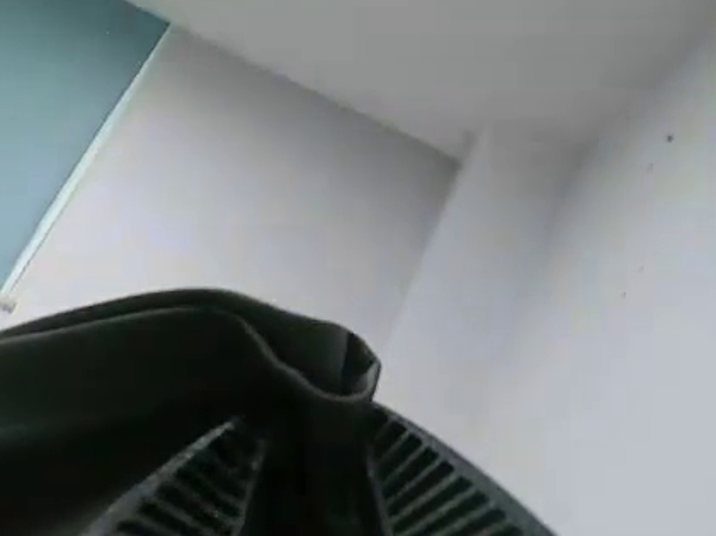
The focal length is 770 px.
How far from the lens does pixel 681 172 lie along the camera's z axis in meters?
1.482

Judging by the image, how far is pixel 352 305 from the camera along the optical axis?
223.2cm

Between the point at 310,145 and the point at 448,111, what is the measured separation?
44.6cm

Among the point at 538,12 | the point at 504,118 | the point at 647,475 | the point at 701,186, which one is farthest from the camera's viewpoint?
the point at 504,118

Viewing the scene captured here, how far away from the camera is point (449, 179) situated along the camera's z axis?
2403 mm

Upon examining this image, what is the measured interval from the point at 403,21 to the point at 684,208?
0.933m

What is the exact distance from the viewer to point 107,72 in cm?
241.0

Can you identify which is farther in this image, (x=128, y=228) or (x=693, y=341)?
(x=128, y=228)

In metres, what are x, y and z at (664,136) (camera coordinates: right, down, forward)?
(0.651, -0.279, 1.638)

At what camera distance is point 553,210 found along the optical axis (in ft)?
6.914

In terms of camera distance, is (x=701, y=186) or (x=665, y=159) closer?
(x=701, y=186)

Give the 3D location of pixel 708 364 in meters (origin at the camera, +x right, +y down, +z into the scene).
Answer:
(0.503, 0.139, 1.105)

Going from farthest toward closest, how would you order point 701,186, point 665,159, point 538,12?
point 538,12 → point 665,159 → point 701,186

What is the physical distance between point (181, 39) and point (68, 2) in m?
0.366

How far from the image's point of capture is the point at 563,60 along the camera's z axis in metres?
1.884

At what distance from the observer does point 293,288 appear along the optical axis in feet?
7.327

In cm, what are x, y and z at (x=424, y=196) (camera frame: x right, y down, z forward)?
(20.5, -22.1, 237.5)

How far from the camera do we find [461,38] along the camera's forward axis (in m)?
1.968

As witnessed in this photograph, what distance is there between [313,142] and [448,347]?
0.820 m

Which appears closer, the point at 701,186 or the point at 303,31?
the point at 701,186

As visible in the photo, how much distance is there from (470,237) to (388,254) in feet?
0.905

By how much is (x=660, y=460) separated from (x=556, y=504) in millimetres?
293

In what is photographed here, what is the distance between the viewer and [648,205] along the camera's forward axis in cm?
155.5
